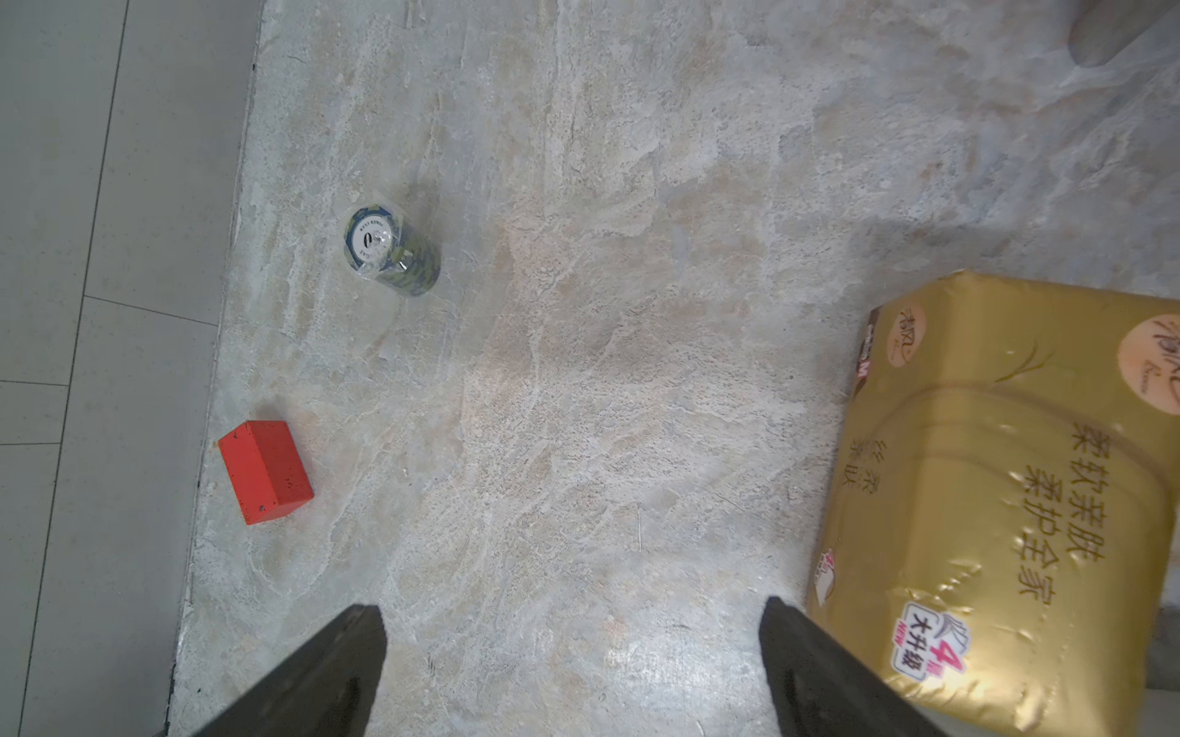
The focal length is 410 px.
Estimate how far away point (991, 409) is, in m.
0.148
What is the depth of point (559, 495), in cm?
25.0
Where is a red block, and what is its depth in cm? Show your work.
Position in the image: (265, 471)
Endpoints: (248, 421), (282, 516)
Span in the image = sqrt((282 - 248)^2 + (516 - 421)^2) = 101 px
Real span ≈ 6.2 cm
Distance from the camera = focal length * real span / span in the image = 410 * 6.2 / 101 = 25.2 cm
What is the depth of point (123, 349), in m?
0.295
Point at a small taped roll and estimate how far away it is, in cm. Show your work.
Position in the image: (390, 252)
Endpoints: (373, 278), (410, 225)
Span in the image = sqrt((410 - 373)^2 + (278 - 225)^2) = 65 px
Real span ≈ 3.6 cm
Distance from the camera = focal length * real span / span in the image = 410 * 3.6 / 65 = 22.7 cm
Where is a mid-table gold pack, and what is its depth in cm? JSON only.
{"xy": [995, 510], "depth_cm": 14.4}
